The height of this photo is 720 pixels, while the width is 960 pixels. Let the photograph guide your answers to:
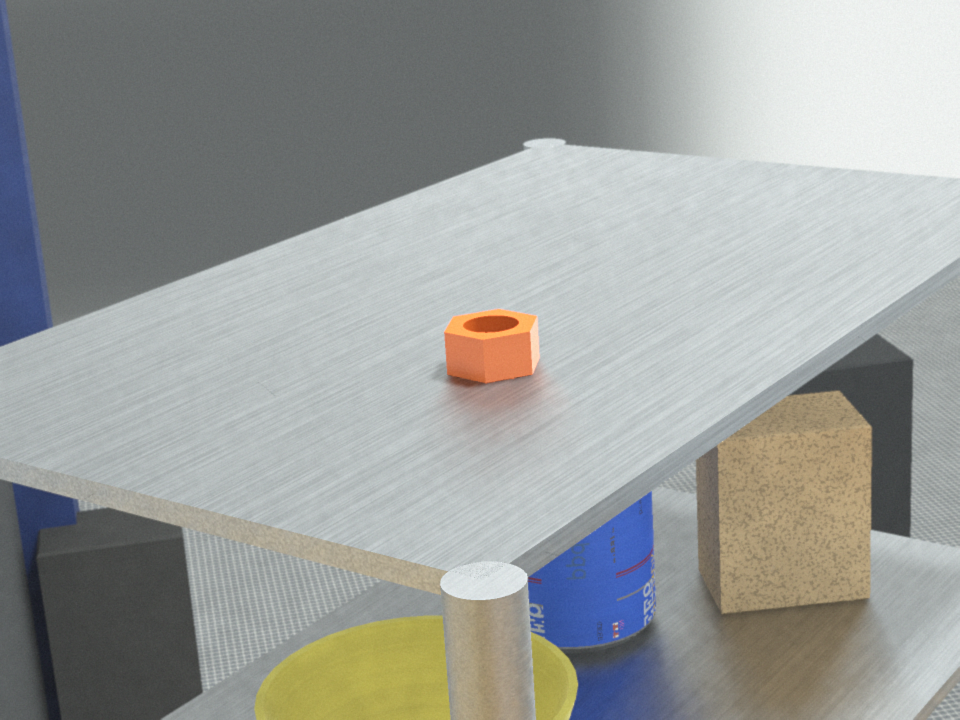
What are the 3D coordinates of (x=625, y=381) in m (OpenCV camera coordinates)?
(0.042, 0.006, 0.522)

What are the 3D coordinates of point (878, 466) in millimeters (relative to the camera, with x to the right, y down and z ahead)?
(726, 194, 3289)

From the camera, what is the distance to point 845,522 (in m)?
0.723

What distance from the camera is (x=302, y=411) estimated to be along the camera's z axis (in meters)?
0.515

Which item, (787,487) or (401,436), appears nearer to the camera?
(401,436)

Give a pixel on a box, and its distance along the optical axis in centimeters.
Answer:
(788, 507), 71.8 centimeters

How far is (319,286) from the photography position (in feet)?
2.083

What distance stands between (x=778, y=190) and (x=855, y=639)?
0.591 ft

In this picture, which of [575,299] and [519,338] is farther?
[575,299]

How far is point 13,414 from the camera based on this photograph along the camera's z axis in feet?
1.731

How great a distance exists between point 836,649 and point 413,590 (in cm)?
18.1

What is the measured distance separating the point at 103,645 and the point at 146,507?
2.197 metres

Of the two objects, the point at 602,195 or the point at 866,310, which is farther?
the point at 602,195

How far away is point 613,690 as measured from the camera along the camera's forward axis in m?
0.678

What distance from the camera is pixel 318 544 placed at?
43.1 cm

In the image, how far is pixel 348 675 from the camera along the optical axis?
0.658 meters

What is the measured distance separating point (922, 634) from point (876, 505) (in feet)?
8.766

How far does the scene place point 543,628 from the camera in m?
0.702
